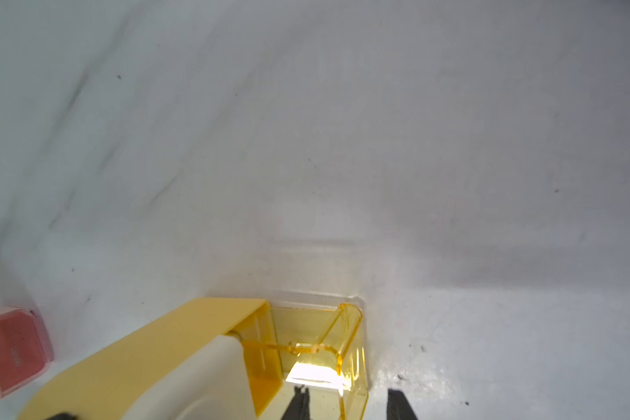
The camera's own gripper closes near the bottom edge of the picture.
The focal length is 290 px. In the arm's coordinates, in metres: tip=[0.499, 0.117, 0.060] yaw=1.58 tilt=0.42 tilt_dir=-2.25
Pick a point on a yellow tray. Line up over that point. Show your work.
Yellow tray: at (346, 330)
Going straight down, the gripper lands at: (378, 345)
Gap right in the image: about -0.015 m
Gap up in the image: about 0.004 m
Image right, in the arm's axes = (cos(yaw), sin(yaw)) = (cos(1.58), sin(1.58)) = (-0.009, 1.000)
Image up, in the arm's axes = (-sin(yaw), cos(yaw)) = (-1.000, -0.009)
Move = gap right * image right + gap up * image up = -0.015 * (-0.009, 1.000) + 0.004 * (-1.000, -0.009) = (-0.004, -0.015) m
Target = tip + move = (0.499, 0.117) + (-0.004, -0.015) = (0.495, 0.102) m
Length of the move = sqrt((-0.004)^2 + (-0.015)^2) = 0.016 m
Lined up already (within 0.02 m)? 0.016 < 0.02, so yes
